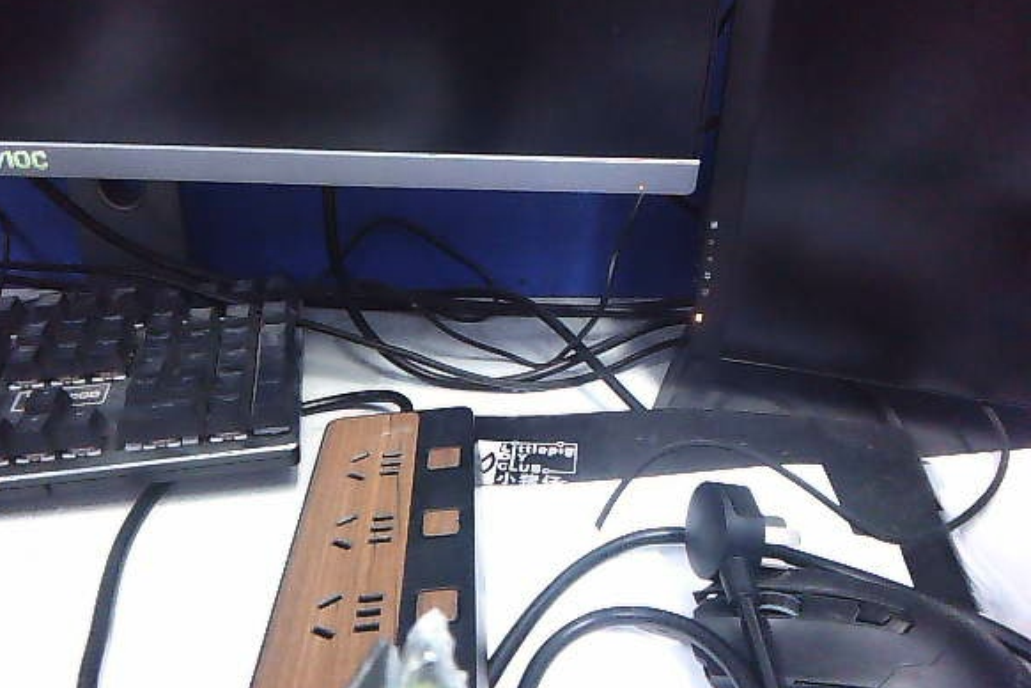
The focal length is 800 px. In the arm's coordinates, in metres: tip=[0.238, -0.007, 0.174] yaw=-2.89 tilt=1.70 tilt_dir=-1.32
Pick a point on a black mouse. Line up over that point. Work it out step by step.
Black mouse: at (870, 664)
Where the gripper would land: below the image
Gap right in the image: about 0.133 m
Gap up in the image: about 0.123 m
Image right, in the arm's axes = (cos(yaw), sin(yaw)) = (cos(-2.89), sin(-2.89)) = (-0.969, -0.249)
Image up, in the arm's axes = (-sin(yaw), cos(yaw)) = (0.249, -0.969)
Move = gap right * image right + gap up * image up = 0.133 * (-0.969, -0.249) + 0.123 * (0.249, -0.969) = (-0.098, -0.152) m
Target = tip + move = (0.238, -0.007) + (-0.098, -0.152) = (0.140, -0.159) m
Distance to move = sqrt((-0.098)^2 + (-0.152)^2) = 0.181 m
Lined up before moving (within 0.02 m)? 0.181 >= 0.02, so no
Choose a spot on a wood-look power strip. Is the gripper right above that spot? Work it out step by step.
Wood-look power strip: at (365, 586)
Where the gripper would land: below the image
Gap right in the image: about -0.032 m
Gap up in the image: about 0.145 m
Image right, in the arm's axes = (cos(yaw), sin(yaw)) = (cos(-2.89), sin(-2.89)) = (-0.969, -0.249)
Image up, in the arm's axes = (-sin(yaw), cos(yaw)) = (0.249, -0.969)
Move = gap right * image right + gap up * image up = -0.032 * (-0.969, -0.249) + 0.145 * (0.249, -0.969) = (0.067, -0.133) m
Target = tip + move = (0.238, -0.007) + (0.067, -0.133) = (0.305, -0.140) m
Distance to move = sqrt(0.067^2 + (-0.133)^2) = 0.149 m
Lined up (within 0.02 m)? 0.149 >= 0.02, so no
